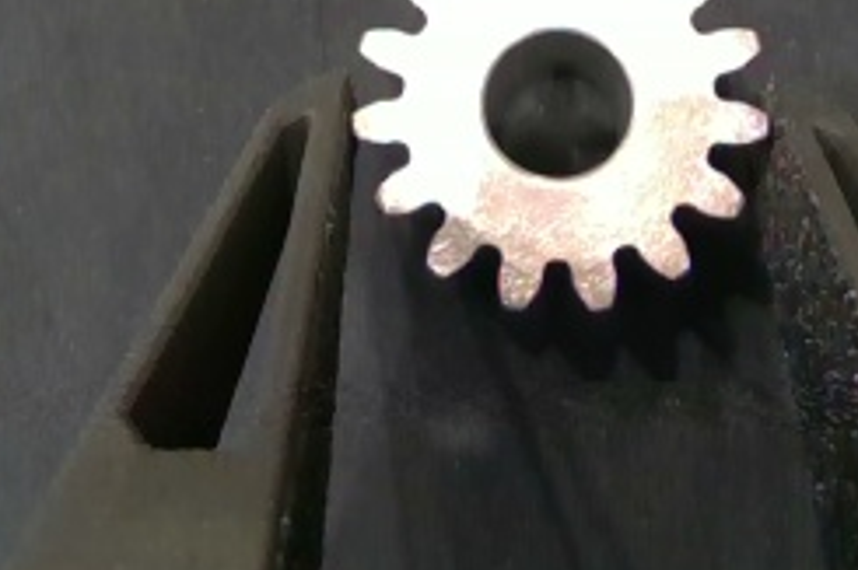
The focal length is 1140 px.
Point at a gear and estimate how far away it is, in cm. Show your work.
Position in the image: (562, 15)
Edge pixels: (394, 99), (762, 113)
Span in the image = √((762 - 394)² + (113 - 99)²) = 368 px
Actual span ≈ 3.8 cm
Distance = focal length × actual span / span in the image = 1140 × 3.8 / 368 = 11.8 cm
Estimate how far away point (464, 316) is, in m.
0.138
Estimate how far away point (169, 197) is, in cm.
14.1
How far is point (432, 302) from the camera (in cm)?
13.8
